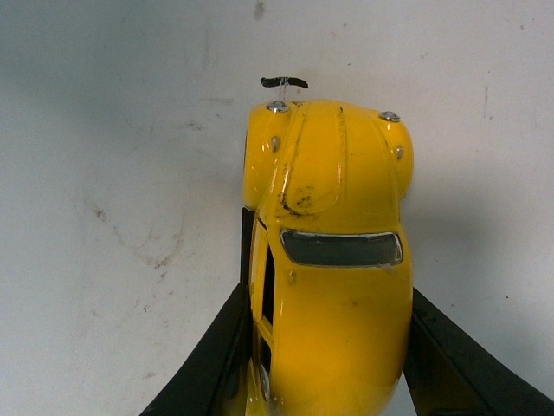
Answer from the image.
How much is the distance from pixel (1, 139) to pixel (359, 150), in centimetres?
roughly 9.9 centimetres

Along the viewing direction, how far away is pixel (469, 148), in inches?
roughly 4.8 inches

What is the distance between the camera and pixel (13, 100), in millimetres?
roughly 97 millimetres

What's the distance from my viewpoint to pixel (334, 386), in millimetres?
roughly 74 millimetres

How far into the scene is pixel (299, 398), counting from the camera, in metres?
roughly 0.074 metres

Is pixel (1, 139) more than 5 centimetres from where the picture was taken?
yep

